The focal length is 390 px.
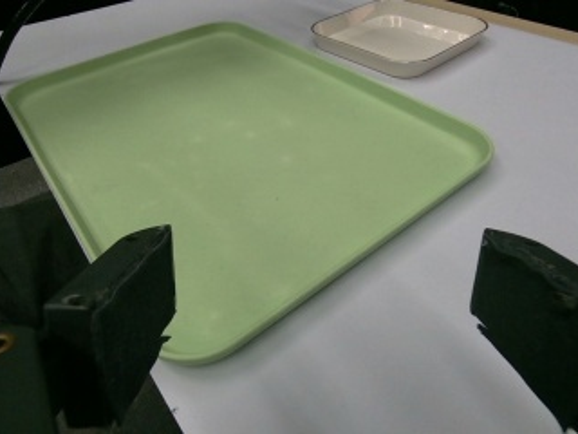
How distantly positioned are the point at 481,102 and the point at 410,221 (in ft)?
0.545

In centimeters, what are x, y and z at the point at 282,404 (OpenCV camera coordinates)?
(-0.3, 8.3, 17.3)

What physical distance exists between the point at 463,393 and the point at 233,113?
269mm

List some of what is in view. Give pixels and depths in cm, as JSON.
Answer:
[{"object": "green tray", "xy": [235, 147], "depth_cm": 30.6}, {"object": "dish", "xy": [398, 33], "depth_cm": 44.3}]

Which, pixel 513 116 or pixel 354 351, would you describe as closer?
pixel 354 351

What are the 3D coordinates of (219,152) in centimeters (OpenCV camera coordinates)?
(-5.4, -4.9, 30.2)

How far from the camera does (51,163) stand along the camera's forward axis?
0.999 feet

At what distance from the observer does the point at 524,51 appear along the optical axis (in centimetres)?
39.5

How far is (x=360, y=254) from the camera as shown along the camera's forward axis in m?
0.219

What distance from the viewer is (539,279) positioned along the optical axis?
0.075m

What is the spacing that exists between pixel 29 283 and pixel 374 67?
1.175 feet

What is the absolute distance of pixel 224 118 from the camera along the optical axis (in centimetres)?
33.6

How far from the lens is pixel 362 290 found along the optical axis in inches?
8.34

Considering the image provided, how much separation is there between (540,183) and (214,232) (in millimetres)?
218

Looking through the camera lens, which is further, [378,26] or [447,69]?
[378,26]

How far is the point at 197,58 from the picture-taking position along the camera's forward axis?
42.4 cm

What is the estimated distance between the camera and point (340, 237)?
0.235m

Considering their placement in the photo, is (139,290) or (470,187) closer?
(139,290)
